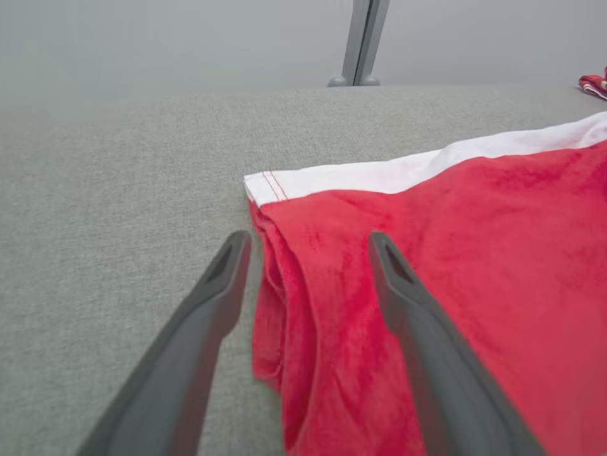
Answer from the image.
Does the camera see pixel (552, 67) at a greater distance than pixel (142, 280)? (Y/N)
Y
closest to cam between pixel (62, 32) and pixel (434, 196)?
Pixel (434, 196)
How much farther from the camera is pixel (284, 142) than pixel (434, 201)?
Approximately 7.0 cm
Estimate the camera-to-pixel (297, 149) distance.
Approximately 23.6 cm
